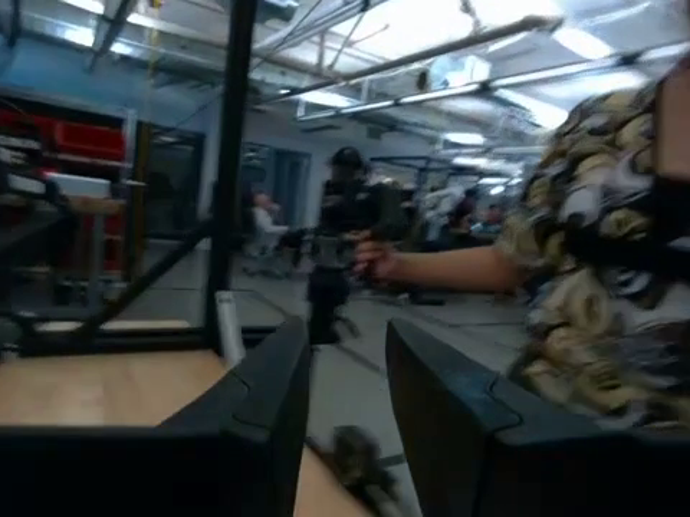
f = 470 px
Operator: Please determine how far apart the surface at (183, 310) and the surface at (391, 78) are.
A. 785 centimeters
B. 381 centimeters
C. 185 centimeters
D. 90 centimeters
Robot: B
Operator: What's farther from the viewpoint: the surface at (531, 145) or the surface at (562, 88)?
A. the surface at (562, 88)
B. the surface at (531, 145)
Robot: B
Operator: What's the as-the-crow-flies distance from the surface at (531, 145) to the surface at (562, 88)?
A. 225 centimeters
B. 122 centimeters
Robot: B
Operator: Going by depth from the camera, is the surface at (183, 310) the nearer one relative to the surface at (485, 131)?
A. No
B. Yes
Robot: B
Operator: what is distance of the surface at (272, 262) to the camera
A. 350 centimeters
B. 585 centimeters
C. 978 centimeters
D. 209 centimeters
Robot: B
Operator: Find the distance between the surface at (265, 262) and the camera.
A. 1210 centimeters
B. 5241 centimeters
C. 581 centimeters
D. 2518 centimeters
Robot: C
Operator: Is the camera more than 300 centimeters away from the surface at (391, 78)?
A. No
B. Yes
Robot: B
